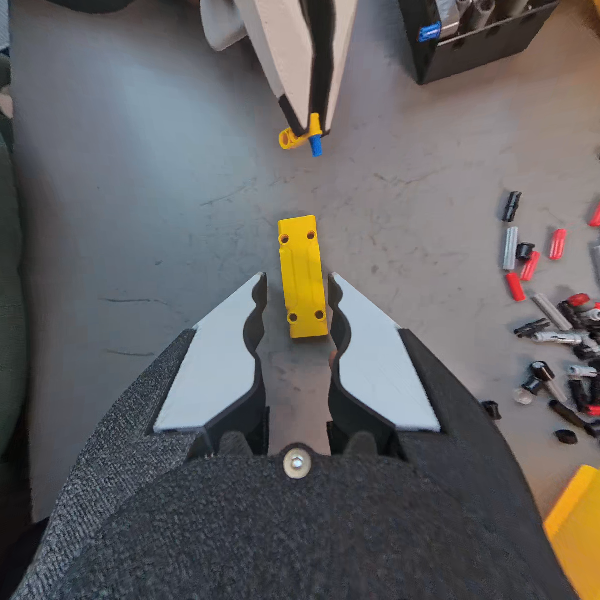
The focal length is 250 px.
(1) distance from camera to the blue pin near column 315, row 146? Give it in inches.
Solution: Looks like 4.5 in.
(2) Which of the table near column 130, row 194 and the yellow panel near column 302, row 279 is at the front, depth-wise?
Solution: The yellow panel is the nearer one.
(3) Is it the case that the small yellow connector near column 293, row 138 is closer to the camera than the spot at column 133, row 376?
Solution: Yes.
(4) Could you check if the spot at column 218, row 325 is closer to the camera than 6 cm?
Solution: No.
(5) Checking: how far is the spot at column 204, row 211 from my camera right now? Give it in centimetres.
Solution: Its depth is about 16.9 cm.
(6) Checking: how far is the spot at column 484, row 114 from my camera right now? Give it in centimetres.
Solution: The depth is 14.5 cm.
